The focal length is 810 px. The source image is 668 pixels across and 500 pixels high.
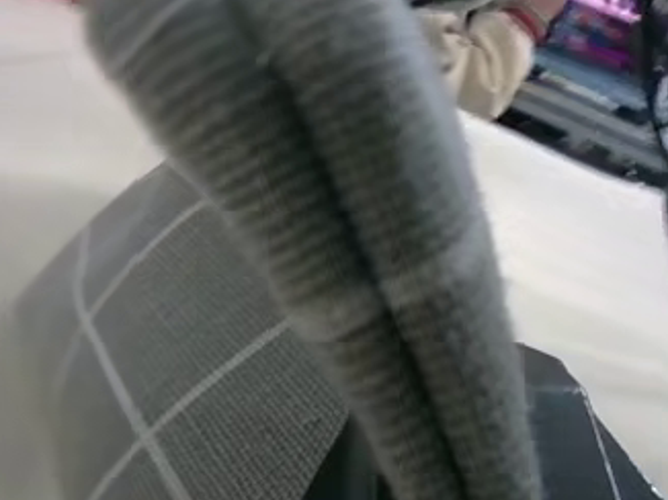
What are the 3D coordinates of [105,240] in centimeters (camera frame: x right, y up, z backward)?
(-5.6, 0.2, -20.6)

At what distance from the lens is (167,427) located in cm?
13.3

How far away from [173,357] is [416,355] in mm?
96

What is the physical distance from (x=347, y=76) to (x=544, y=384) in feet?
0.122

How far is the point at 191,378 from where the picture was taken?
0.449 ft

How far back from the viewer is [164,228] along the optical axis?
0.180 meters

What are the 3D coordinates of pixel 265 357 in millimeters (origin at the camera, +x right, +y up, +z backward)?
(-11, -17, -128)

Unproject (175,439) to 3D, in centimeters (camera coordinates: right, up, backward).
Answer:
(-2.5, -3.0, -13.0)

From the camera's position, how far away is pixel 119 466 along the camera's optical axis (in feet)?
0.458

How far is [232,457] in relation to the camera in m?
0.117

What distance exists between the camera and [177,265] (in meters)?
0.165

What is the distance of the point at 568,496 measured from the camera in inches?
2.54

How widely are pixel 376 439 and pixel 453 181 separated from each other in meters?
0.019

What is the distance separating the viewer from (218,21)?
0.180 feet

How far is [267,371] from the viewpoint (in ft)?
0.411

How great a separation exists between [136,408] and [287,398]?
39 mm

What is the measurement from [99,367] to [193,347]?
32 mm
